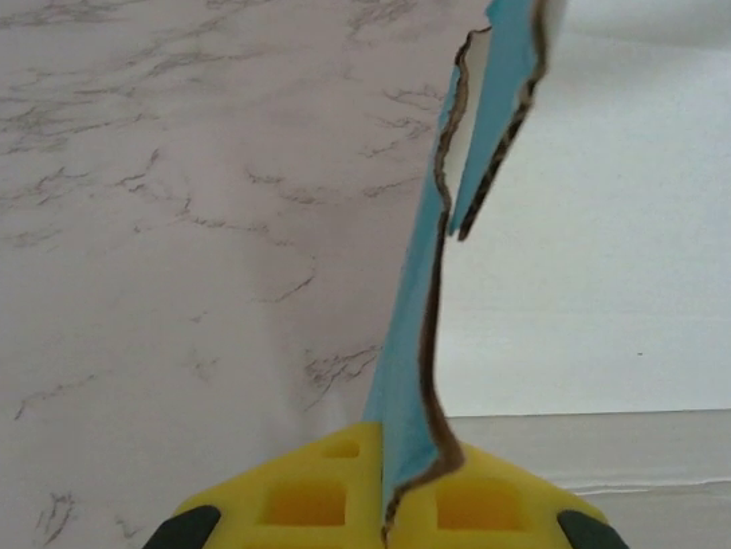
the point at column 173, row 108 → the point at column 162, row 11 length (cm) = 10.0
camera range to the point at column 672, row 435 (cm) = 17.7
the point at column 118, row 227 camera distance (cm) = 21.3
